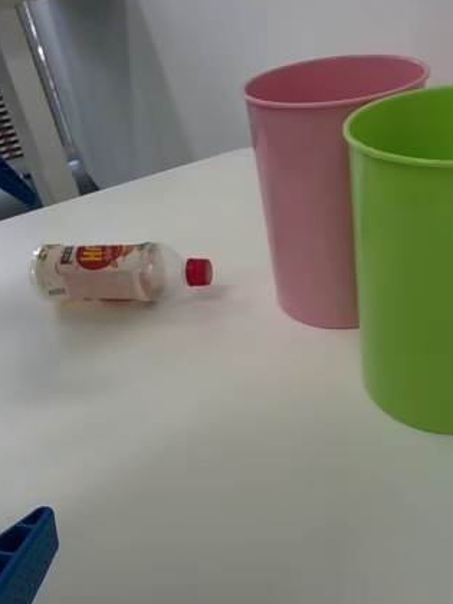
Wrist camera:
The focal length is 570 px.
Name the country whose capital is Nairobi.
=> Kenya
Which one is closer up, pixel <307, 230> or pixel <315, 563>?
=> In this photo, of pixel <307, 230> and pixel <315, 563>, the one closer to the camera is pixel <315, 563>.
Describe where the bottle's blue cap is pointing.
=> The cap is red, and it points right.
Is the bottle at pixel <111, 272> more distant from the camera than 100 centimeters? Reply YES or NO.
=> NO
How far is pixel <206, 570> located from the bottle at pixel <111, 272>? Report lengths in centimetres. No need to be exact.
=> The direct distance between pixel <206, 570> and the bottle at pixel <111, 272> works out to 34 centimeters.
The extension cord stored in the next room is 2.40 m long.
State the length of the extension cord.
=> The extension cord is 2.40 m long.
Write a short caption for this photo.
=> A plastic bottle lies on its side on a white table near two colorful bins.
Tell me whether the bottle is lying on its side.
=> Yes, the bottle is lying on its side.
